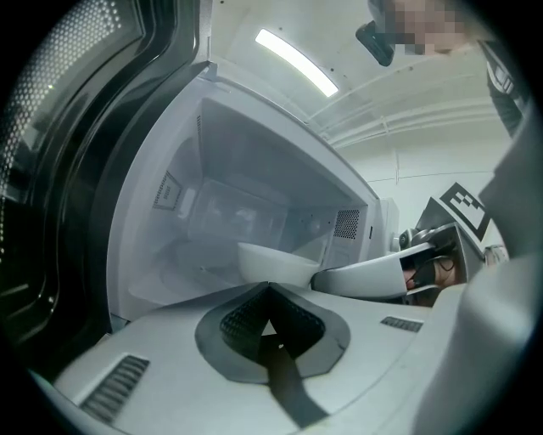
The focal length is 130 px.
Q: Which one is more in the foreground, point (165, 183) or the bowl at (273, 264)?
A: Of point (165, 183) and the bowl at (273, 264), nearest the camera position is the bowl at (273, 264).
